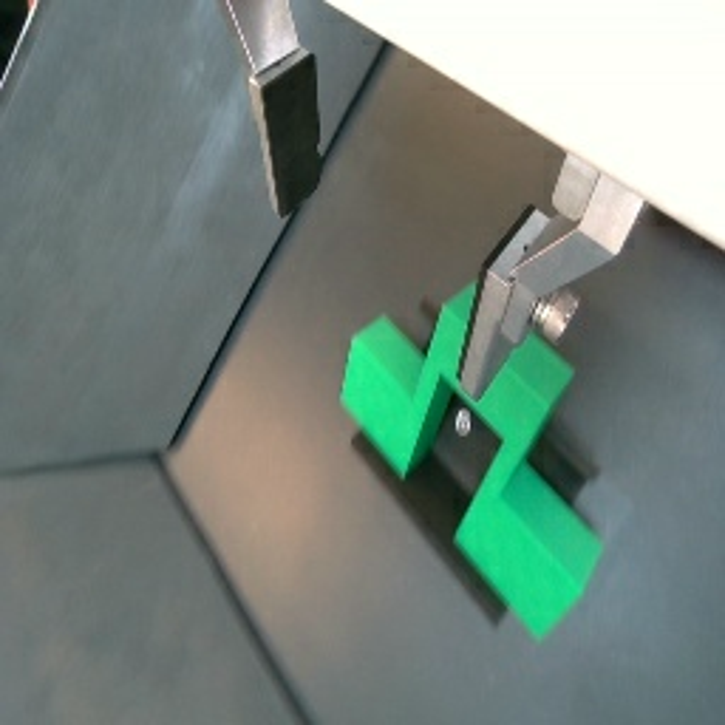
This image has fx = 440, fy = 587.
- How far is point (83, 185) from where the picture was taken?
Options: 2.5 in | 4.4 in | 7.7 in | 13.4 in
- 13.4 in
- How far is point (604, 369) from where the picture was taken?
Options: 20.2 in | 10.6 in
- 10.6 in
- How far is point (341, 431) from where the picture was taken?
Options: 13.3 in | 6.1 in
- 13.3 in
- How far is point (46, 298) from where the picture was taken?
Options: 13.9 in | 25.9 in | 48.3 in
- 13.9 in
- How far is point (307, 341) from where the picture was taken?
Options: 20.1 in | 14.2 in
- 14.2 in
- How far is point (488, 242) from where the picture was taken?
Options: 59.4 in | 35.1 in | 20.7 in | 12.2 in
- 12.2 in
